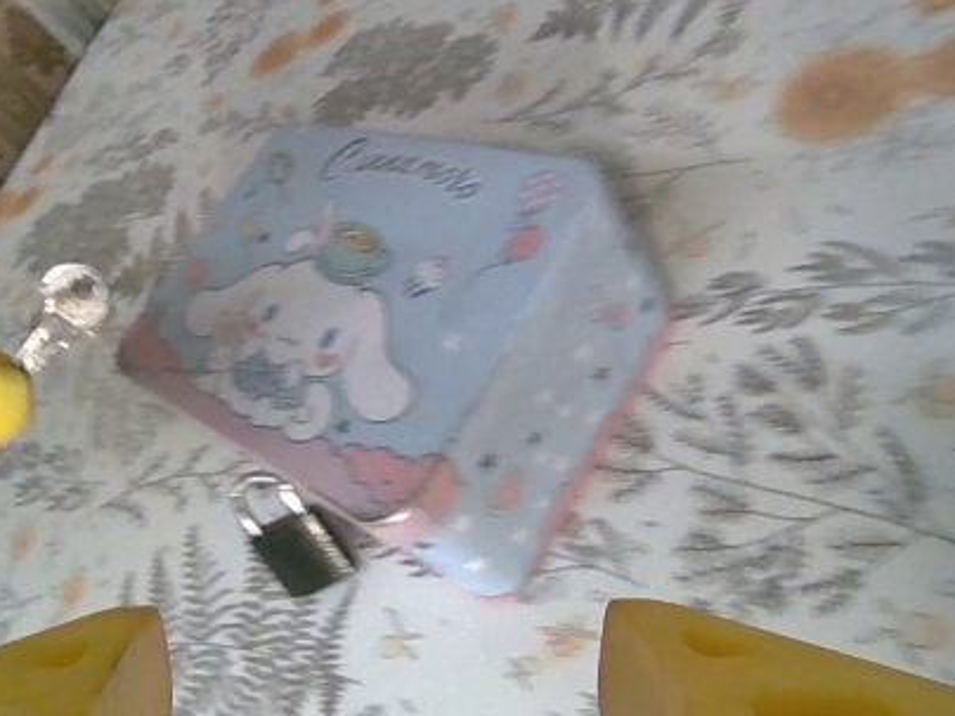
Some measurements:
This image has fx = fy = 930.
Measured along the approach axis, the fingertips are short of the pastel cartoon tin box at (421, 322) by 7 inches.
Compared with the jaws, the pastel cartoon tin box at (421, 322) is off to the right.
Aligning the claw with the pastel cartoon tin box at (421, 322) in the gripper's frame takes 1 inch to the right and 2 inches down.
